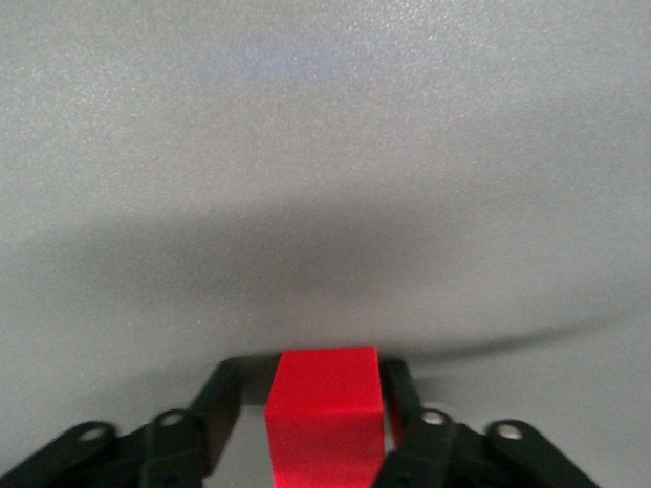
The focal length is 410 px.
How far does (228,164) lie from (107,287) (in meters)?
0.064

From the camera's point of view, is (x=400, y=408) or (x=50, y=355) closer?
(x=400, y=408)

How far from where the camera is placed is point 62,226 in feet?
0.463

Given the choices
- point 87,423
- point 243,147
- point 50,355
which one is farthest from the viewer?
point 50,355

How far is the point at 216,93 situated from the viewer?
12.8cm

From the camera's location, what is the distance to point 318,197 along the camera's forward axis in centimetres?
13.5

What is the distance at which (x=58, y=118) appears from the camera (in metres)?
0.132

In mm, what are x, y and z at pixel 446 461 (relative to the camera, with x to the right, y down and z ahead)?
(27, 50, 91)

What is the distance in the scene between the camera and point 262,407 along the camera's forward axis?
0.509 ft

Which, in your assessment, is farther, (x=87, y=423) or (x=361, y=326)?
(x=361, y=326)

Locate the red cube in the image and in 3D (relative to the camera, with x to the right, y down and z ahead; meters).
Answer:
[326, 416], at (0.000, 0.050, 0.117)

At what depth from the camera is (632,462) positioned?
156mm

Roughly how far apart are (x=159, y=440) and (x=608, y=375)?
15.3 centimetres

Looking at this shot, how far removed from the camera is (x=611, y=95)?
12.4 cm

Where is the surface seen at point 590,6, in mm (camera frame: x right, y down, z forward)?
(79, -70, 118)

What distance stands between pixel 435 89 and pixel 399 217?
0.137 ft

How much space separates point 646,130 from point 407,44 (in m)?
0.081

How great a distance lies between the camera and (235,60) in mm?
126
